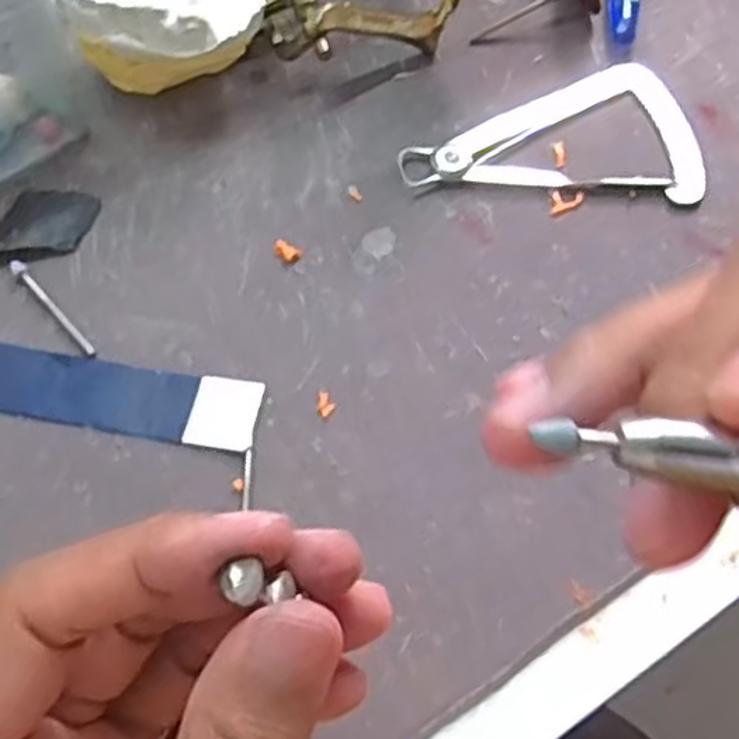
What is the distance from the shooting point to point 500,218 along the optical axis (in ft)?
0.936

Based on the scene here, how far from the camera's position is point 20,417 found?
0.261 m

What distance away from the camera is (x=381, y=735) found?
0.727 ft

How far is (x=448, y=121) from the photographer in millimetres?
305

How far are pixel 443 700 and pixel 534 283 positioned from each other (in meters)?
0.124

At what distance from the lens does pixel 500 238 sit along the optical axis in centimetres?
28.3

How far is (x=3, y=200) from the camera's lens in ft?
0.963

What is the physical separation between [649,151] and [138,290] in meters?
0.173

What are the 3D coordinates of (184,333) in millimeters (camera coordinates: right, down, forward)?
(-55, -11, 271)

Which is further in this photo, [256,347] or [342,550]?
[256,347]

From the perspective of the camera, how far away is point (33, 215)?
11.17 inches

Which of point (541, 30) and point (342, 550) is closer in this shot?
point (342, 550)

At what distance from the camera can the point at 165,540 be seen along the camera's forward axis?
0.482 feet

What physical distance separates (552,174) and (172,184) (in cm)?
12.6

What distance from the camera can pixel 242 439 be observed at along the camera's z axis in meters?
0.254

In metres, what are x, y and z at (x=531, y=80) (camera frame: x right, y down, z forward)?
(0.057, -0.102, 0.311)

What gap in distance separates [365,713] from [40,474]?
0.361ft

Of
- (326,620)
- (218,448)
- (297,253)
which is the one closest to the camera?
(326,620)

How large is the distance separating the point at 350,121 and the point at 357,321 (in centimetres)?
7.9

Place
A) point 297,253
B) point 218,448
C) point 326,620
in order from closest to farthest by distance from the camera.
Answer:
1. point 326,620
2. point 218,448
3. point 297,253

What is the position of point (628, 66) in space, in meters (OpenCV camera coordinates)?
(0.092, -0.107, 0.311)

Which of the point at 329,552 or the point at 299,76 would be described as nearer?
the point at 329,552

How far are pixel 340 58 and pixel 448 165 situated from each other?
0.065 metres
